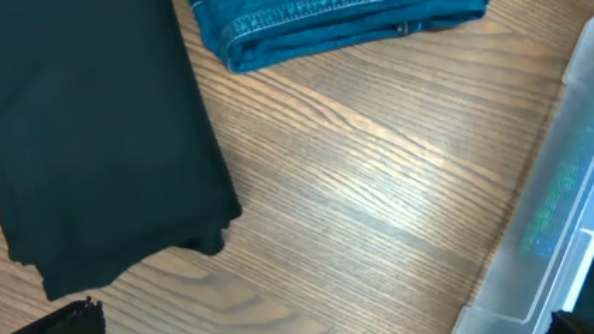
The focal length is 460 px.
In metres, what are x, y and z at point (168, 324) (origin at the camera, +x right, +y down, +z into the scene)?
(-0.094, 0.117, 0.344)

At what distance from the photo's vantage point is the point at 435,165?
0.362 metres

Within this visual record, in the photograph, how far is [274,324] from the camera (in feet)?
1.135

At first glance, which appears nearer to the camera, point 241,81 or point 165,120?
point 165,120

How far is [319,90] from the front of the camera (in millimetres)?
365

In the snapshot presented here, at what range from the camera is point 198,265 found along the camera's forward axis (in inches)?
13.72

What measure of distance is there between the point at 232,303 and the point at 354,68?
207 millimetres

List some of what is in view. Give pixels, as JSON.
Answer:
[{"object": "container wall", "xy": [589, 179]}]

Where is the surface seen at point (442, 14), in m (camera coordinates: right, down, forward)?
(0.112, -0.118, 0.347)

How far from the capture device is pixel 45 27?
31.6 centimetres

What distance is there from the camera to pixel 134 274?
346 mm

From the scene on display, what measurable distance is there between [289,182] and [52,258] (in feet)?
0.553

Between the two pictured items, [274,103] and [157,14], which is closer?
[157,14]

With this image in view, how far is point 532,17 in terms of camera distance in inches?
14.86

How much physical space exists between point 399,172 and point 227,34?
0.166m

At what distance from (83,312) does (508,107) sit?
1.184ft

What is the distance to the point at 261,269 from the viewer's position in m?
0.350
